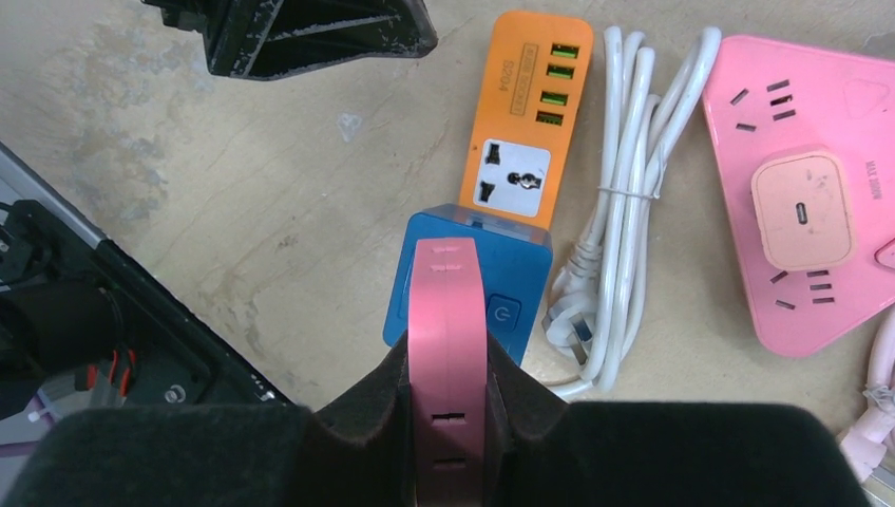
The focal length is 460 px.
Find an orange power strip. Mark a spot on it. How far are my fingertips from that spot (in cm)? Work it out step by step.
Where the fingertips would meet: pixel (450, 341), depth ≈ 14.8 cm
Orange power strip: pixel (541, 42), depth ≈ 21.7 cm
Forward = object depth − fingertip depth = 21.7 − 14.8 = 6.9 cm
Right of the fingertips ≈ 4.3 cm
Down from the fingertips ≈ -12.9 cm
Straight-line distance = √(forward² + right² + down²) = √(6.9² + 4.3² + (-12.9)²) = 15.2 cm
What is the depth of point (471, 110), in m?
0.260
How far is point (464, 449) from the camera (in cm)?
10.2
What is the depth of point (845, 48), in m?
0.216
